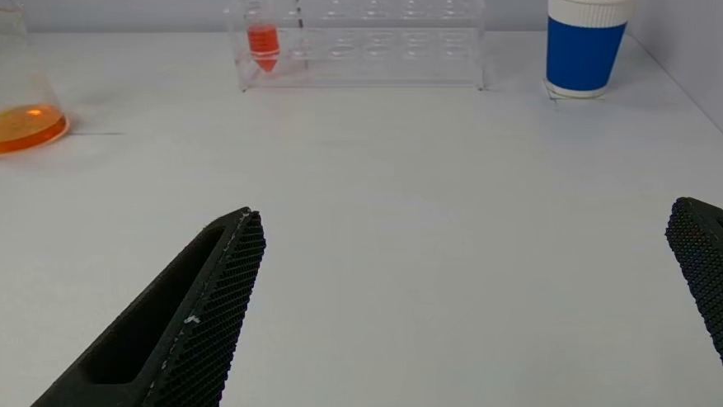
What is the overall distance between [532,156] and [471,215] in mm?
94

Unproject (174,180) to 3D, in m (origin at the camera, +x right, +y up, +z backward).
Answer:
(-0.137, 0.016, -0.417)

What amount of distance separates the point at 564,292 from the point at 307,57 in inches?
14.19

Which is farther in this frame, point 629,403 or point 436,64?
point 436,64

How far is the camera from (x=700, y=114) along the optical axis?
1.491ft

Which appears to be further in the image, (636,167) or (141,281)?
(636,167)

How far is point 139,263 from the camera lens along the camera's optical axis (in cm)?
34.0

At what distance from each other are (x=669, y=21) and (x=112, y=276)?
54.7cm

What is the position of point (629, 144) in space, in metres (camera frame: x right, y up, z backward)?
(0.218, 0.049, -0.419)

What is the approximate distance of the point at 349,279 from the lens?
1.029 ft

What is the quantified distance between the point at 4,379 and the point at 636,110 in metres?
0.49

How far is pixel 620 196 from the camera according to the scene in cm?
36.0

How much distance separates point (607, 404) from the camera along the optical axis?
0.23m

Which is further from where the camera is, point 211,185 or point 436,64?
point 436,64

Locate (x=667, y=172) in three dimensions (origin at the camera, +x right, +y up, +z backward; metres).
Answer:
(0.230, 0.024, -0.382)

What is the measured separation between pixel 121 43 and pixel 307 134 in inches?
13.57

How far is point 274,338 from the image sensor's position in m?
0.28

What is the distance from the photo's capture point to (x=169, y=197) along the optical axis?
1.308ft

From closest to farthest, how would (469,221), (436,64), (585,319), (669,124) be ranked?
(585,319) → (469,221) → (669,124) → (436,64)

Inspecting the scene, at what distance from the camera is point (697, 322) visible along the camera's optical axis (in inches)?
10.38

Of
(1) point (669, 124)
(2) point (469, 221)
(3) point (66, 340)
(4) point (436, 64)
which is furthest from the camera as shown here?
(4) point (436, 64)

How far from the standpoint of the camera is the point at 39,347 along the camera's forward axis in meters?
0.29

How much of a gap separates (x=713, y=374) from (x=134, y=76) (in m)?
0.58
